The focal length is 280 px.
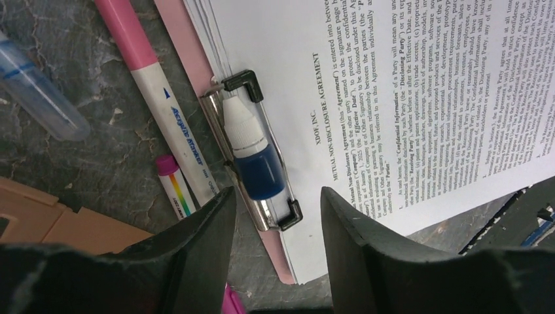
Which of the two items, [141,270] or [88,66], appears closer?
[141,270]

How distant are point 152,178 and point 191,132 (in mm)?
35

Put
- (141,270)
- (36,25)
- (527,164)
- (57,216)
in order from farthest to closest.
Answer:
(527,164), (57,216), (36,25), (141,270)

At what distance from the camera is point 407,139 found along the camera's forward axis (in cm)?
17.7

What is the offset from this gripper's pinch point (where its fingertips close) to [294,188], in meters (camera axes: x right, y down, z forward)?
(0.010, 0.000, 0.021)

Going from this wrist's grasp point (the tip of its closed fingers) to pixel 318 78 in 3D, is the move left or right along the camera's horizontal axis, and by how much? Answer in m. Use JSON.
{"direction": "right", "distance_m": 0.021}

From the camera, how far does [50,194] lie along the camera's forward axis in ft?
0.46

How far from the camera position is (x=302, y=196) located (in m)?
0.17

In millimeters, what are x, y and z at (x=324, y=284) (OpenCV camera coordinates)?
(33, 100, 222)

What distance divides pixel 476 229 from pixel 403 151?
13.1 centimetres

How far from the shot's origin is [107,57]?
0.12 meters

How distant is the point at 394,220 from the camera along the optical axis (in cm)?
20.6

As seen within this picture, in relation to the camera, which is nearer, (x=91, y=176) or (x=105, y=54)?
(x=105, y=54)

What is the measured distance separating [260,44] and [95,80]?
7.6cm

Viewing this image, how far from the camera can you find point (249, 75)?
0.13m

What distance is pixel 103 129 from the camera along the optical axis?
0.13 m

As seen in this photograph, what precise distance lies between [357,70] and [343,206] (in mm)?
77

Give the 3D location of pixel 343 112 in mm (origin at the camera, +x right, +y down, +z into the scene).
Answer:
(34, -26, 158)

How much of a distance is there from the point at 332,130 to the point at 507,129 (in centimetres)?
13.4

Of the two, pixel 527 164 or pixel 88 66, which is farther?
pixel 527 164

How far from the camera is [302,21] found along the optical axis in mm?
131

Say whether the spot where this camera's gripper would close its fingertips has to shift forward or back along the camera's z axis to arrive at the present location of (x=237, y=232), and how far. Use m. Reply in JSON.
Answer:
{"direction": "forward", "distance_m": 0.031}

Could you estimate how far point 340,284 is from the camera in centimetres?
9.9

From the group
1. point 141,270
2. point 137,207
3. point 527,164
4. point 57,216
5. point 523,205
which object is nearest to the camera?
point 141,270

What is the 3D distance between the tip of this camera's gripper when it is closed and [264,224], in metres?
0.03

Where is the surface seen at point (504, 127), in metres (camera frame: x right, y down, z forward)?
(0.154, -0.021, 0.194)

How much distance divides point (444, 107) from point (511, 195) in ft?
0.42
